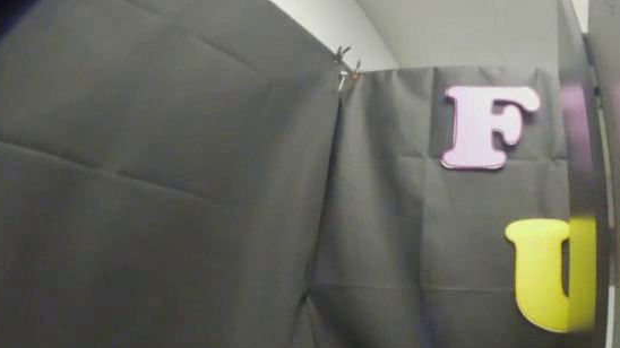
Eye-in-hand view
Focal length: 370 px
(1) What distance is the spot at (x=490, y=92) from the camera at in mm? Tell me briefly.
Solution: Approximately 1053 mm.
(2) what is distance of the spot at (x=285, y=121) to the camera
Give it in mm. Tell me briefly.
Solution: It's about 1037 mm away.
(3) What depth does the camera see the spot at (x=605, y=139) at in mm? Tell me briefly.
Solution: Around 323 mm.
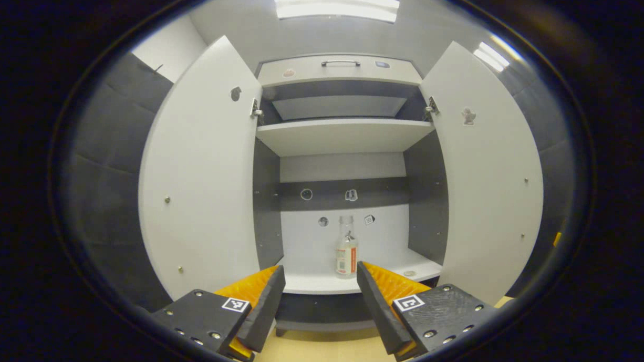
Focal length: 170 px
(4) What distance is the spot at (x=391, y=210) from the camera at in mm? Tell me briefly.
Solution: Approximately 616 mm.
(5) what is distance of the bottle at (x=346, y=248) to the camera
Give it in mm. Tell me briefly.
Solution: It's about 413 mm away.
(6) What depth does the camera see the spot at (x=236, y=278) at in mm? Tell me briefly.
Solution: Around 247 mm.
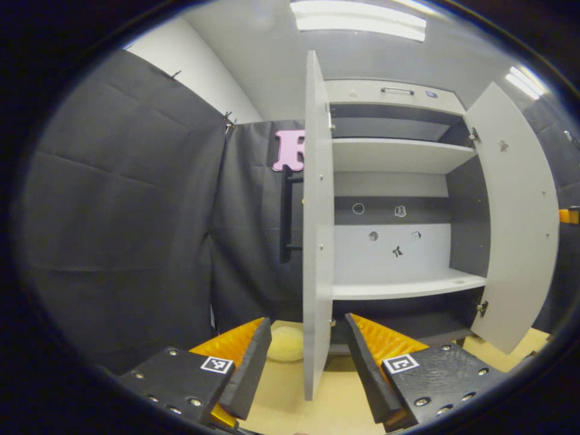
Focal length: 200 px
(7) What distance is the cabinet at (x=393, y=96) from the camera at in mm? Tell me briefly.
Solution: Approximately 457 mm.
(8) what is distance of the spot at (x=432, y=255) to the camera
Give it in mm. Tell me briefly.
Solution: It's about 618 mm away.
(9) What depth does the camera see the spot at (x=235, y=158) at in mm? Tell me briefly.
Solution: Around 1138 mm.
